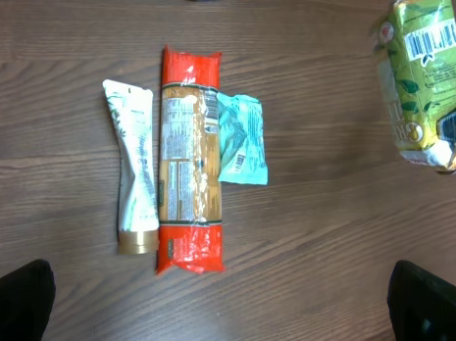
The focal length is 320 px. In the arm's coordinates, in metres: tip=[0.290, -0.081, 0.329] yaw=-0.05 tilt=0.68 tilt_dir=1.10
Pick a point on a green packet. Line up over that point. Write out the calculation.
Green packet: pixel (425, 62)
Going straight down, the gripper lands at: (135, 230)
Gap right in the picture ≈ 0.196 m
Gap up in the picture ≈ 0.137 m
Picture right, in the arm's axes = (cos(yaw), sin(yaw)) = (cos(-0.05), sin(-0.05)) = (0.999, -0.050)
Picture up, in the arm's axes = (-sin(yaw), cos(yaw)) = (0.050, 0.999)
Move = gap right × picture right + gap up × picture up = 0.196 × (0.999, -0.050) + 0.137 × (0.050, 0.999) = (0.203, 0.127) m
New position = tip + move = (0.290, -0.081) + (0.203, 0.127) = (0.493, 0.046) m
Length of the move = √(0.203² + 0.127²) = 0.239 m
Lined up before the move (within 0.02 m)? 0.239 ≥ 0.02, so no
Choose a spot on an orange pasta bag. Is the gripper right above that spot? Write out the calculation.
Orange pasta bag: pixel (189, 187)
Going straight down, the gripper lands at: (135, 230)
Gap right in the picture ≈ 0.065 m
Gap up in the picture ≈ 0.052 m
Picture right, in the arm's axes = (cos(yaw), sin(yaw)) = (cos(-0.05), sin(-0.05)) = (0.999, -0.050)
Picture up, in the arm's axes = (-sin(yaw), cos(yaw)) = (0.050, 0.999)
Move = gap right × picture right + gap up × picture up = 0.065 × (0.999, -0.050) + 0.052 × (0.050, 0.999) = (0.068, 0.049) m
New position = tip + move = (0.290, -0.081) + (0.068, 0.049) = (0.358, -0.032) m
Length of the move = √(0.068² + 0.049²) = 0.084 m
Lined up (within 0.02 m)? 0.084 ≥ 0.02, so no
